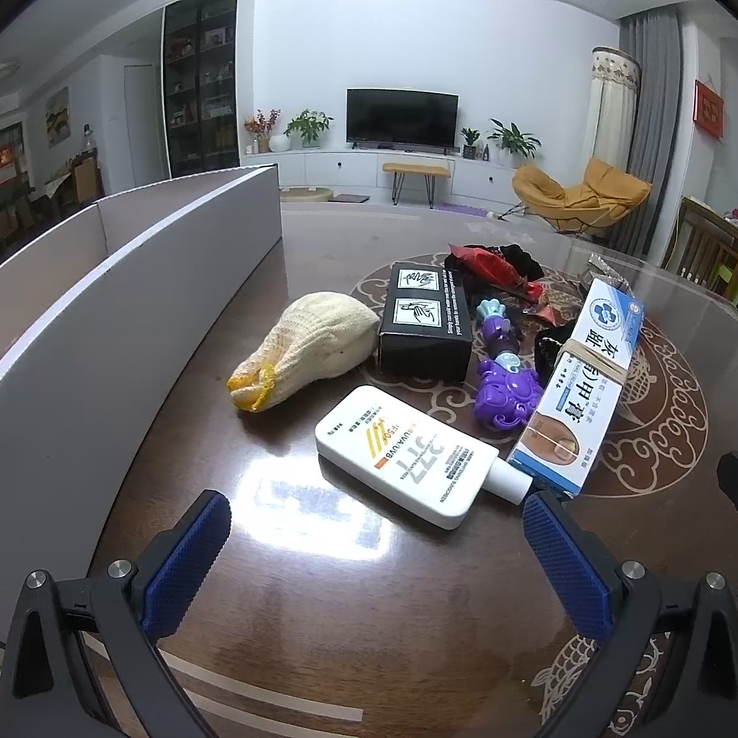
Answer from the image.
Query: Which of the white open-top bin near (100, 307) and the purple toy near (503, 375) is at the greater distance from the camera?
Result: Probably the purple toy.
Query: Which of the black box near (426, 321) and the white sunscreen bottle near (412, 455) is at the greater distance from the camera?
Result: Probably the black box.
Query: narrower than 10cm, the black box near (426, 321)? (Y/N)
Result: Y.
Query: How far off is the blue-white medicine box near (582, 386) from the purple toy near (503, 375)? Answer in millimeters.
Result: Close to 53mm.
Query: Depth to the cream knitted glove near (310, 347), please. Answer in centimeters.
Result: It's 19.5cm away.
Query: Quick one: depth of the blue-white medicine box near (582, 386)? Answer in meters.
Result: 0.168m or so.
